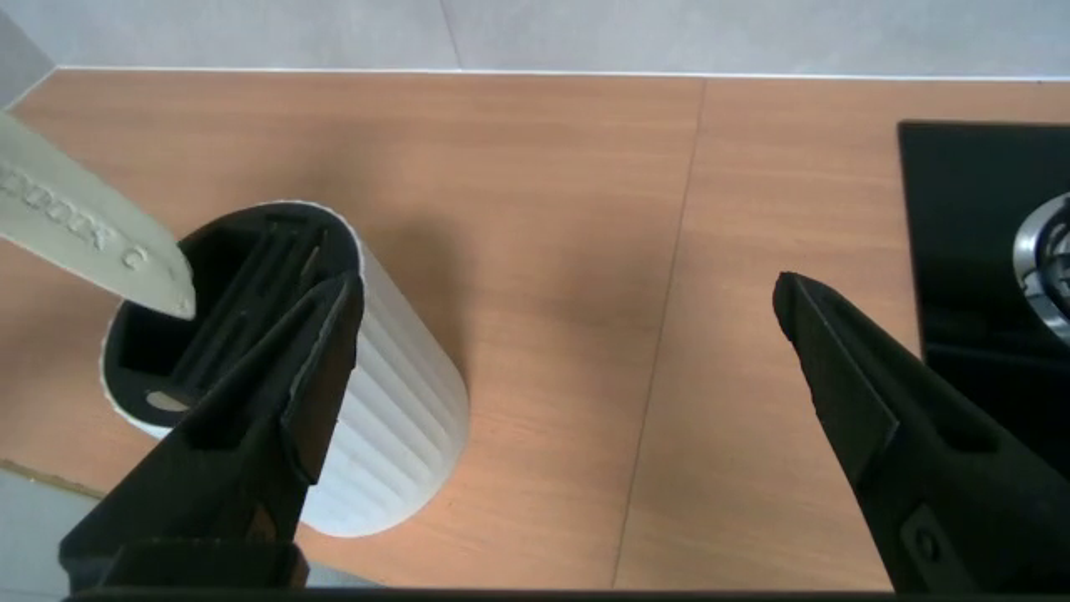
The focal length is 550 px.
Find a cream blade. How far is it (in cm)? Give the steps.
Position in the image: (77, 208)
Edges: (58, 266), (112, 191)
Apparent size = sqrt((112 - 58)**2 + (266 - 191)**2) = 92 px
Actual size ~ 3.8 cm
Depth = focal length * actual size / apparent size = 550 * 3.8 / 92 = 22.7 cm
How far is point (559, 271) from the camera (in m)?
0.504
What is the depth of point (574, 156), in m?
0.587
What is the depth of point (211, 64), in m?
0.830
